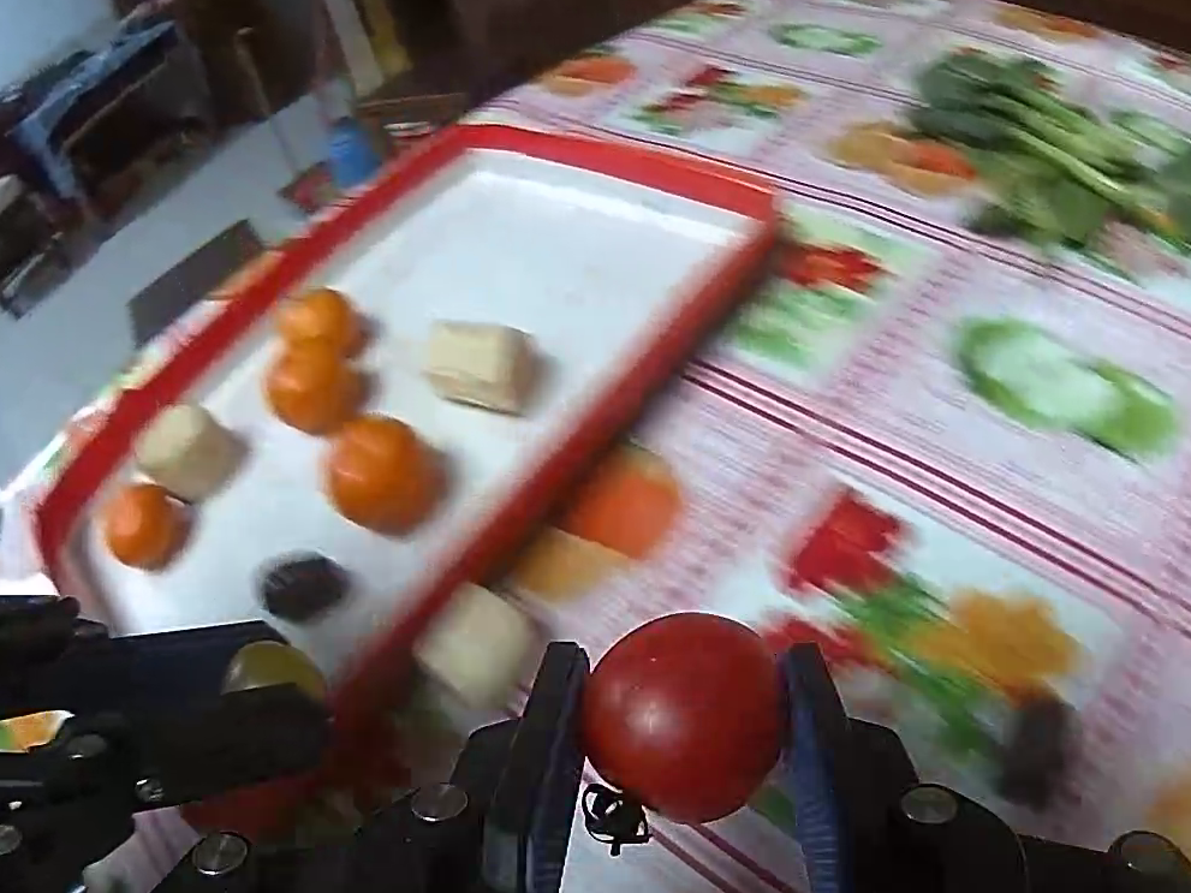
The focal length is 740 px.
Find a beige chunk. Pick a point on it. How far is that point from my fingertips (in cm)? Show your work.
Where the fingertips would meet: pixel (680, 677), depth ≈ 12.9 cm
Beige chunk: pixel (476, 363), depth ≈ 23.9 cm
Ahead = object depth − fingertip depth = 23.9 − 12.9 = 11.0 cm
Right of the fingertips ≈ -6.7 cm
Down from the fingertips ≈ -7.3 cm
Total distance = √(ahead² + right² + down²) = √(11.0² + (-6.7)² + (-7.3)²) = 14.8 cm
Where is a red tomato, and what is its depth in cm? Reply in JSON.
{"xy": [683, 700], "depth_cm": 10.0}
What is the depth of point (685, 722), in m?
0.099
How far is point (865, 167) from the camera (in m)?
0.328
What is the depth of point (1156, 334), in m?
0.234
